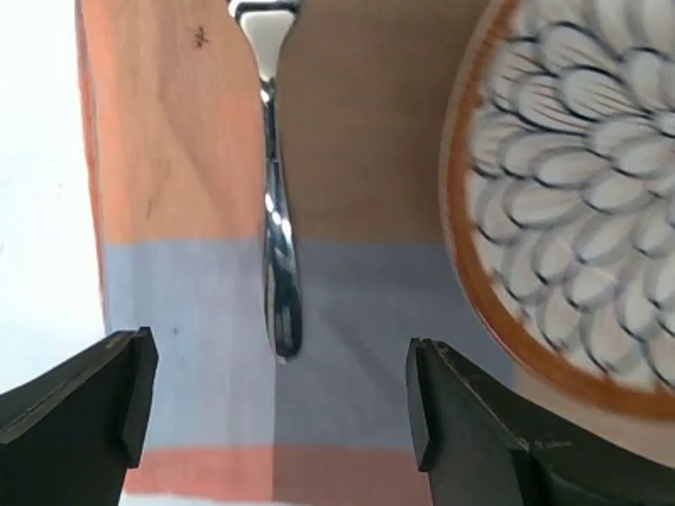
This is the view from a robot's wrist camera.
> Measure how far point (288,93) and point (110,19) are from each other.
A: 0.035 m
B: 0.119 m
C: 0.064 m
C
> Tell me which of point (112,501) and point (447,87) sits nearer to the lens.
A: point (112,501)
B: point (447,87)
A
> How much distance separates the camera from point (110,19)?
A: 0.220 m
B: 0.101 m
A
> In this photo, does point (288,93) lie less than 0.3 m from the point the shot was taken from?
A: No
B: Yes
B
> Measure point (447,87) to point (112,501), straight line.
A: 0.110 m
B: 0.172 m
B
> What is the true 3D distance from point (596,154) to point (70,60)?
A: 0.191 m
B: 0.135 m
A
